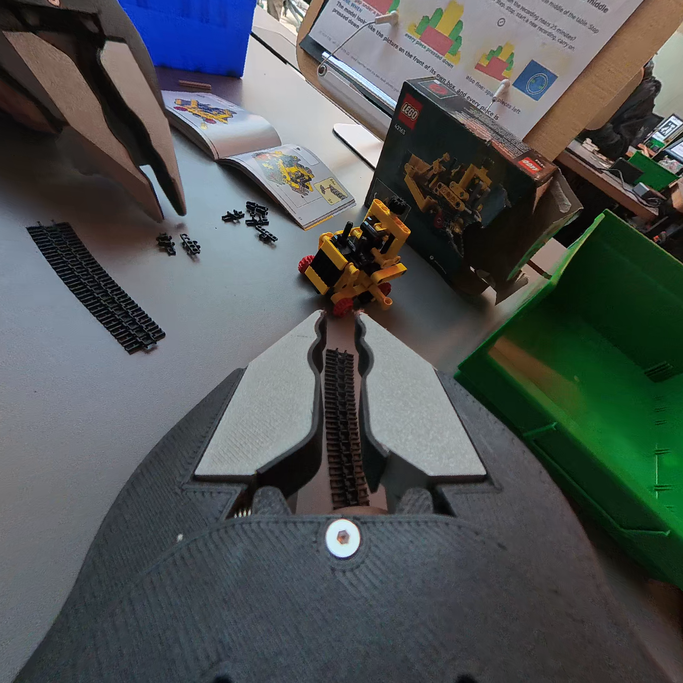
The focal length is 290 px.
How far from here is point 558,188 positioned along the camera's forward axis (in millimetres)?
231

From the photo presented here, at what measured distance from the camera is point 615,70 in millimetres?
260

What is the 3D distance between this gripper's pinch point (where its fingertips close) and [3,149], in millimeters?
277

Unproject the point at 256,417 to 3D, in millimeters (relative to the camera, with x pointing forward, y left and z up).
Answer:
(78, 23, -21)

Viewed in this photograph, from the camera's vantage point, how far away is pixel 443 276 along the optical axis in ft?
1.035

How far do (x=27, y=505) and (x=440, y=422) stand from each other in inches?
6.40

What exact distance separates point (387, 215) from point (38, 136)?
10.98 inches

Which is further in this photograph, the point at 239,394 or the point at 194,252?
the point at 194,252

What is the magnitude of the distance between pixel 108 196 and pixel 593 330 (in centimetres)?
53.1

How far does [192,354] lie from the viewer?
0.565 feet

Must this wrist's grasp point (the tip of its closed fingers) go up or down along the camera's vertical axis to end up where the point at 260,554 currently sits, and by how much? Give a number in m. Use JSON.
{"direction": "down", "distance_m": 0.050}

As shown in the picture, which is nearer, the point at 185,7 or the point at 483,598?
the point at 483,598

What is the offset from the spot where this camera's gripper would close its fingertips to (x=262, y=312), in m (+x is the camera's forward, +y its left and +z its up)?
(0.054, 0.057, 0.007)

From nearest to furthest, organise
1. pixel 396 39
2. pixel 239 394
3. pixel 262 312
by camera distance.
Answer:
pixel 239 394 → pixel 262 312 → pixel 396 39

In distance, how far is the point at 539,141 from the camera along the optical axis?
289mm

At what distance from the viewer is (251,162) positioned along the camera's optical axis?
282mm

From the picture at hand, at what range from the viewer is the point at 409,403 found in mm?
83

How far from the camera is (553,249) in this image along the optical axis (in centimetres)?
48.9

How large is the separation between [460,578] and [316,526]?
2.4cm

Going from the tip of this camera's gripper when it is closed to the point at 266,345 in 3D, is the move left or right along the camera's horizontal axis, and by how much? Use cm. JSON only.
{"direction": "left", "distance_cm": 5.0}

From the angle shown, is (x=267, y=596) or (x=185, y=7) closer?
(x=267, y=596)

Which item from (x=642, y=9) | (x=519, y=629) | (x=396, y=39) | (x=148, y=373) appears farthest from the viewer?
(x=396, y=39)

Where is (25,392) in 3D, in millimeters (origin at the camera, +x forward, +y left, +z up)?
(134, 148, -24)

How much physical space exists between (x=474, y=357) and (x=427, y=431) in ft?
0.452

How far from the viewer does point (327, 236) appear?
0.209 metres

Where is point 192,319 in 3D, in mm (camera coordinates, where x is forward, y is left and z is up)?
(184, 96, 14)

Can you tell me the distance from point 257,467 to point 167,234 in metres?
0.217
